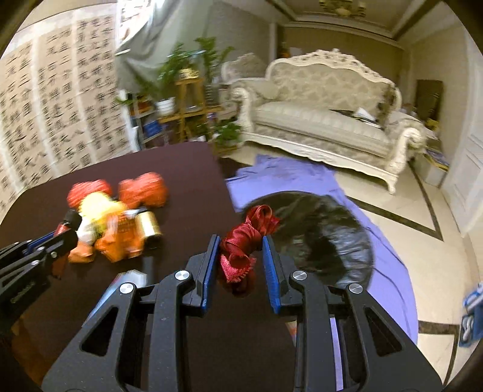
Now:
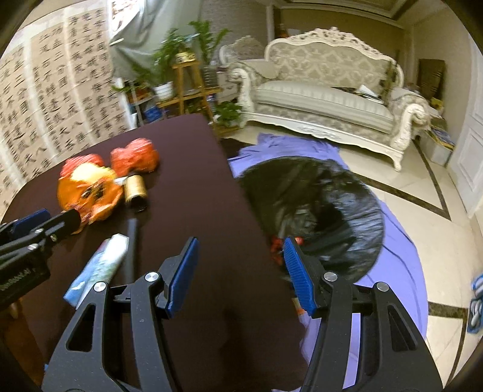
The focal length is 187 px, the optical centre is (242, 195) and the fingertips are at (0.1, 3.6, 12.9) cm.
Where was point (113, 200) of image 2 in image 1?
[127, 236]
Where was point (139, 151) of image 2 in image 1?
[149, 187]
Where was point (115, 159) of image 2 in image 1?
[124, 190]
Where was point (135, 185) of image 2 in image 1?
[149, 224]
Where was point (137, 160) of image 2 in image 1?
[148, 195]
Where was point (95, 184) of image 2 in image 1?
[108, 217]
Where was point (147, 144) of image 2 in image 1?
[157, 180]
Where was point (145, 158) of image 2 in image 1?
[155, 193]
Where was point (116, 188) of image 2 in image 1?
[127, 222]
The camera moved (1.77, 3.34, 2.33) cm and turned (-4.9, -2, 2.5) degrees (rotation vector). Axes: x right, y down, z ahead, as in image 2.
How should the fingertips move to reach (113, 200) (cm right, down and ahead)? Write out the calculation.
In image 1: (127, 236)
Lens distortion: too large to triangulate
Depth ≈ 17.8 cm
Right of the camera ≈ -14.8 cm
Down from the camera ≈ 0.6 cm
Offset = (right, down, depth) - fingertips = (-14.8, 0.6, 17.8) - (0.1, 3.6, 12.9) = (-14.9, -3.0, 4.9) cm
Between the fingers? no
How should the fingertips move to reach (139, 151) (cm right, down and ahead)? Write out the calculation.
In image 1: (149, 187)
Lens distortion: too large to triangulate
Depth ≈ 22.4 cm
Right of the camera ≈ -14.2 cm
Down from the camera ≈ -6.0 cm
Offset = (right, down, depth) - fingertips = (-14.2, -6.0, 22.4) - (0.1, 3.6, 12.9) = (-14.3, -9.6, 9.5) cm
Between the fingers? no
